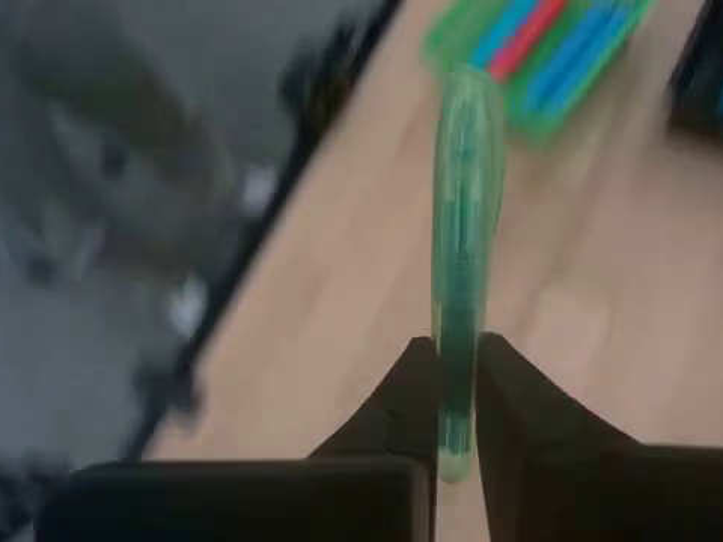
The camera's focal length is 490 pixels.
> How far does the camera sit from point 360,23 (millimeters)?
419
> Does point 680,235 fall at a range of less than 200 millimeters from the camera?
no
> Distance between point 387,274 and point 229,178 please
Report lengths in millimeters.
178
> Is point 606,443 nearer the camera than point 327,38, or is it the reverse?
point 606,443
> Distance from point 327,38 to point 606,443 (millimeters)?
381
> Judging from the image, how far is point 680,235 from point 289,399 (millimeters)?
282
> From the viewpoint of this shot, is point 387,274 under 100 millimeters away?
no
